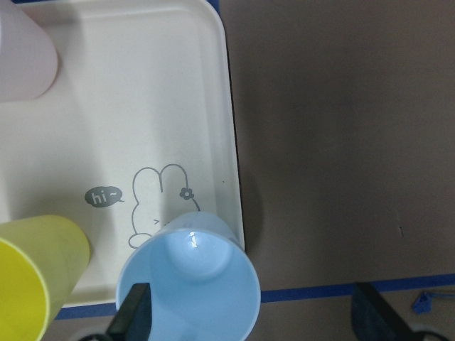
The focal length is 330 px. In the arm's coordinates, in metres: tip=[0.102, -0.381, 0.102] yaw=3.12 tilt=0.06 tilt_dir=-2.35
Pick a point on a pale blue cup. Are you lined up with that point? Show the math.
Pale blue cup: pixel (188, 284)
Going straight down, the gripper lands at: (251, 277)
Offset right in the image ≈ -0.040 m
Offset up in the image ≈ -0.032 m
Image right, in the arm's axes = (cos(yaw), sin(yaw)) = (cos(3.12), sin(3.12)) = (-1.000, 0.022)
Image up, in the arm's axes = (-sin(yaw), cos(yaw)) = (-0.022, -1.000)
Move = offset right · image right + offset up · image up = -0.040 · (-1.000, 0.022) + (-0.032) · (-0.022, -1.000) = (0.041, 0.031) m
Target = tip + move = (0.102, -0.381) + (0.041, 0.031) = (0.143, -0.350) m
Distance to move = √(0.041² + 0.031²) = 0.051 m
Lined up (within 0.02 m)? 0.051 ≥ 0.02, so no
